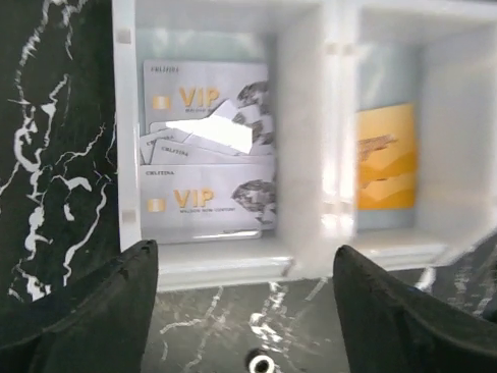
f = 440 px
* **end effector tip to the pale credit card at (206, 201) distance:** 15.8 cm
